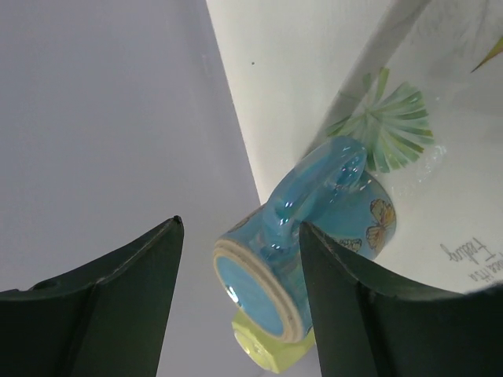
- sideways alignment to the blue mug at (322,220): 50 mm right.
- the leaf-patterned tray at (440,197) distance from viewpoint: 195 mm.
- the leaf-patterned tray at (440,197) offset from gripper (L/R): 126 mm right.
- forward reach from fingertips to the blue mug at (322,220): 28 mm.
